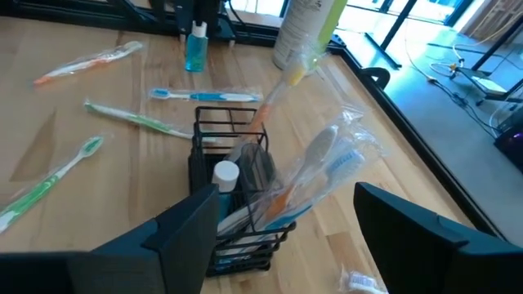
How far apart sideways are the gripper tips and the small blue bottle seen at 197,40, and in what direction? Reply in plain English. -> Measured sideways from the fingers, the position of the small blue bottle seen at 197,40 is 13.1 cm to the left.
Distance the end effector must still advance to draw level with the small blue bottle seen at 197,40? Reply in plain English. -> The approach-axis offset between the TCP and the small blue bottle seen at 197,40 is 39.3 cm.
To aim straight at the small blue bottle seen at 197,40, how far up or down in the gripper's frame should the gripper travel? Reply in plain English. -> In the wrist view, the vertical jog that puts the tool tip in line with the small blue bottle seen at 197,40 is 6.7 cm up.
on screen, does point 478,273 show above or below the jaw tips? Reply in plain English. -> In the photo, point 478,273 is below the jaw tips.
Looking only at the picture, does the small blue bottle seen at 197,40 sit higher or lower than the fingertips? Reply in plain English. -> The small blue bottle seen at 197,40 is higher in the picture.
